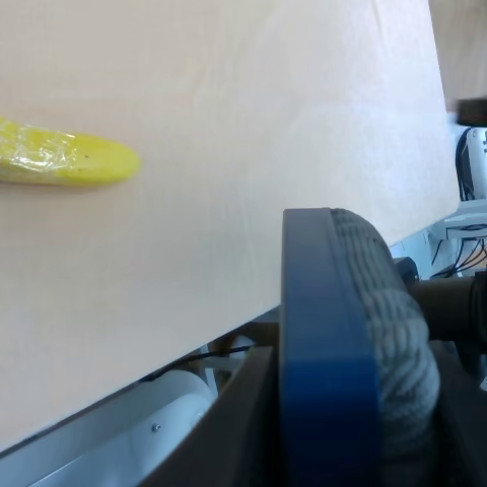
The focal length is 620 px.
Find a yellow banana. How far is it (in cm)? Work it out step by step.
Location: (61, 162)
Edge pixels: (61, 184), (72, 133)
Size in the image = √((72 - 61)² + (184 - 133)²) = 52 px
True size ≈ 3.3 cm
Distance = focal length · true size / size in the image = 620 · 3.3 / 52 = 39.3 cm
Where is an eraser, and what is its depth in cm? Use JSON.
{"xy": [335, 335], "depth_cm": 9.2}
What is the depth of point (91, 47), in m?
0.412
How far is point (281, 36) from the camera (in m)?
0.569
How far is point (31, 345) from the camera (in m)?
0.367
